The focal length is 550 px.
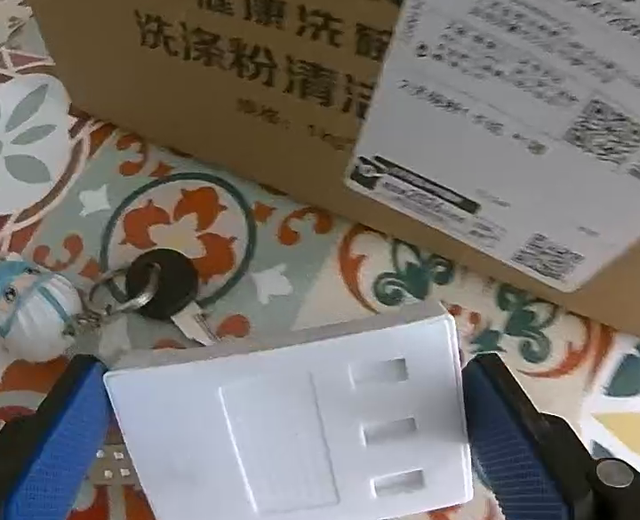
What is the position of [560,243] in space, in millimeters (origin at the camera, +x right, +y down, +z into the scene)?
(64, -4, 136)

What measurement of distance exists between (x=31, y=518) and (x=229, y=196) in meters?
0.129

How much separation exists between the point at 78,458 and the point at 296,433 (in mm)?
44

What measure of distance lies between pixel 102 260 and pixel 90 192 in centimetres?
2.8

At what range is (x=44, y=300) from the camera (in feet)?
0.441

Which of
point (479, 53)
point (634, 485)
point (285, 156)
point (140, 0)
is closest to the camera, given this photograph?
point (634, 485)

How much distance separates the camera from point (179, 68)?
0.469ft

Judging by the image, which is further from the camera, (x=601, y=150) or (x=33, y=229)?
(x=33, y=229)

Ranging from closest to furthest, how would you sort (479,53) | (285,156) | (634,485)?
(634,485), (479,53), (285,156)

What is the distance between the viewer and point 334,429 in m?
0.110

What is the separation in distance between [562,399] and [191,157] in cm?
14.8

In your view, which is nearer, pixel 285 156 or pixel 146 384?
pixel 146 384

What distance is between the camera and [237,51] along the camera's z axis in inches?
5.02

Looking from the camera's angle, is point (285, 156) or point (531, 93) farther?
point (285, 156)

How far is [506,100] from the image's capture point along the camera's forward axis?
107 mm

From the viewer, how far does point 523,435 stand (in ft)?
0.273

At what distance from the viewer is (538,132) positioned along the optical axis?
110 mm

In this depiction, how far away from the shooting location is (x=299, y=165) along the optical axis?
0.522ft

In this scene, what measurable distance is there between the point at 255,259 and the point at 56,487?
102mm

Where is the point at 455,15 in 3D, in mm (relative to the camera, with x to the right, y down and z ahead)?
(26, -46, 94)

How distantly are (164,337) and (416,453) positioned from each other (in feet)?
0.270

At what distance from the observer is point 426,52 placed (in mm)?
105

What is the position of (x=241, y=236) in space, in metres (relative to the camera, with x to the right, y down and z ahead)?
(-0.025, -0.007, 0.175)
